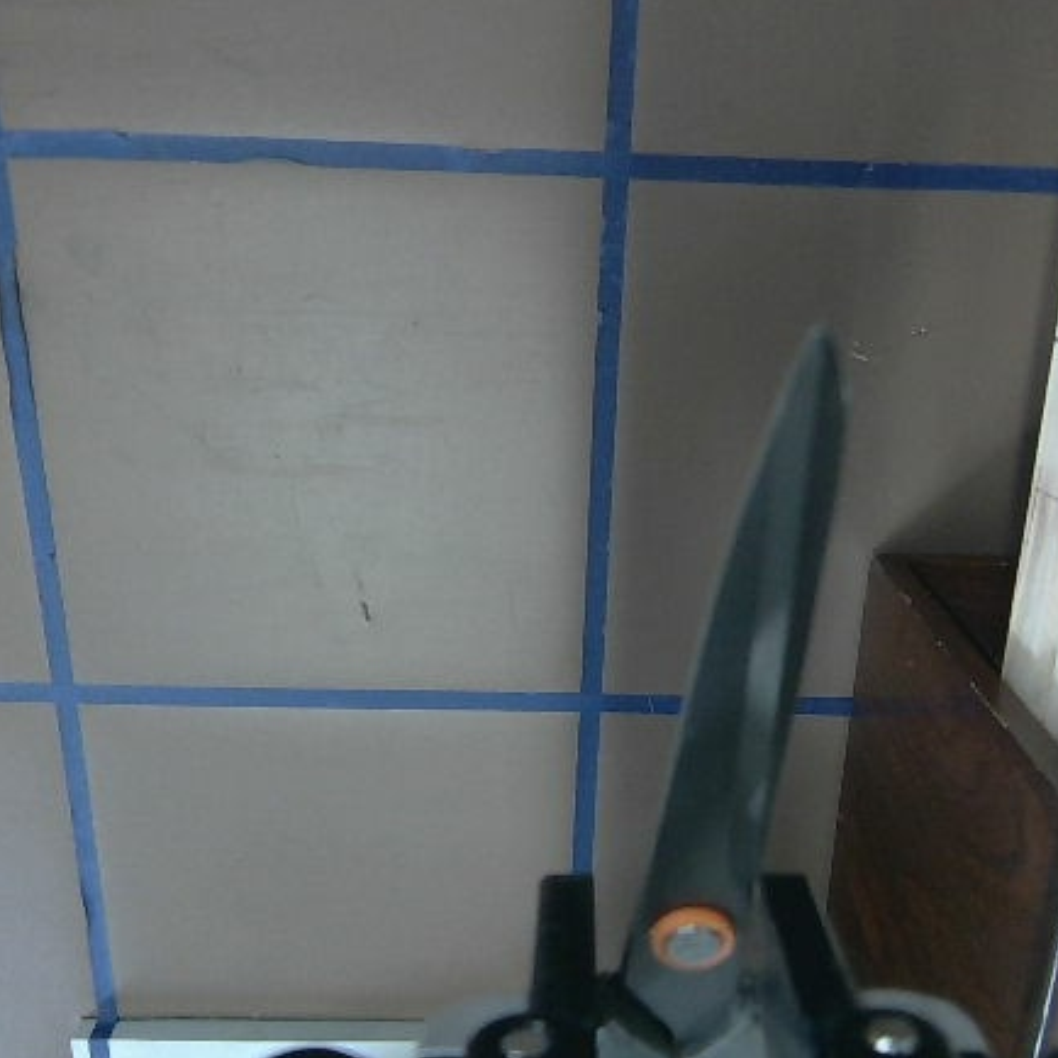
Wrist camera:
the dark blade seen at <756, 635> measured width: 1.2 centimeters
